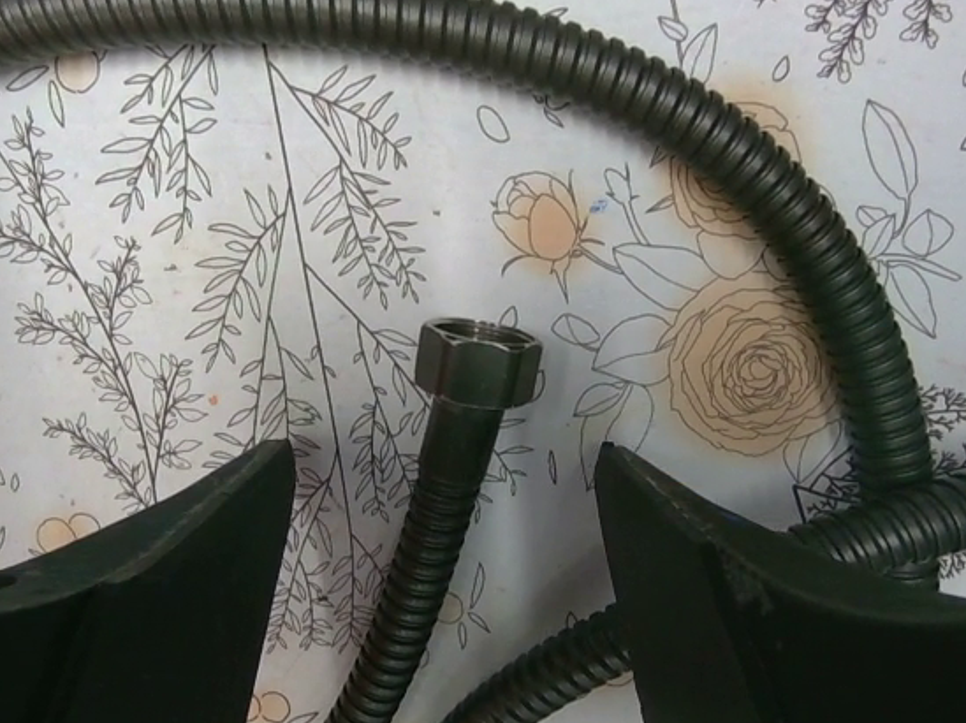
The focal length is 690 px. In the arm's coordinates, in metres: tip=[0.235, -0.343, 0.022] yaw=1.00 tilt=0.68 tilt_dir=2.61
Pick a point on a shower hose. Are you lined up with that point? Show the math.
Shower hose: at (915, 518)
Going straight down, the gripper lands at: (444, 459)
Offset right in the image ≈ 0.088 m
Offset up in the image ≈ -0.004 m
Image right, in the arm's axes = (cos(yaw), sin(yaw)) = (cos(1.00), sin(1.00)) = (0.540, 0.841)
Image up, in the arm's axes = (-sin(yaw), cos(yaw)) = (-0.841, 0.540)
Move = offset right * image right + offset up * image up = 0.088 * (0.540, 0.841) + (-0.004) * (-0.841, 0.540) = (0.051, 0.072) m
Target = tip + move = (0.235, -0.343) + (0.051, 0.072) = (0.286, -0.271) m
Length of the move = sqrt(0.051^2 + 0.072^2) = 0.088 m
Lined up (within 0.02 m)? 0.088 >= 0.02, so no
